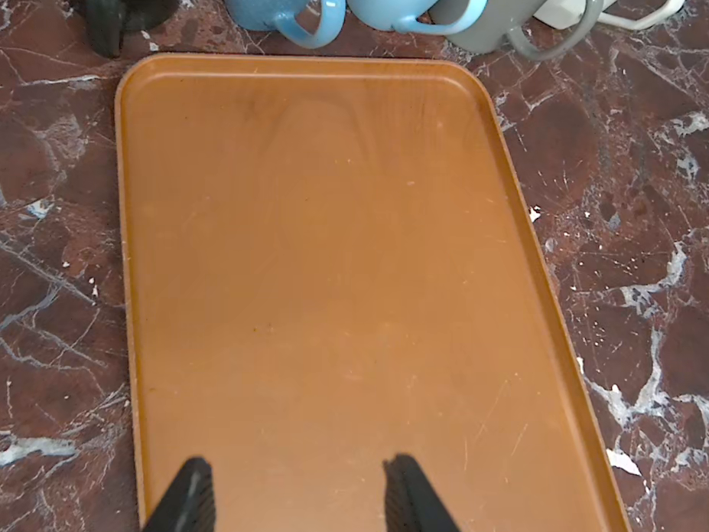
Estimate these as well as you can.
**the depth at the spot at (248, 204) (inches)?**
Maybe 12.0 in.

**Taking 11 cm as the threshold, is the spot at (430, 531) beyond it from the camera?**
no

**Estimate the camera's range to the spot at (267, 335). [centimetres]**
About 29.3 cm from the camera.

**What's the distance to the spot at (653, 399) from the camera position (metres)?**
Around 0.395 m.

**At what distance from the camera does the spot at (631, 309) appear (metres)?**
0.410 m, roughly.

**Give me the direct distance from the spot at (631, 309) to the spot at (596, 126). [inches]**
That's roughly 5.7 in.

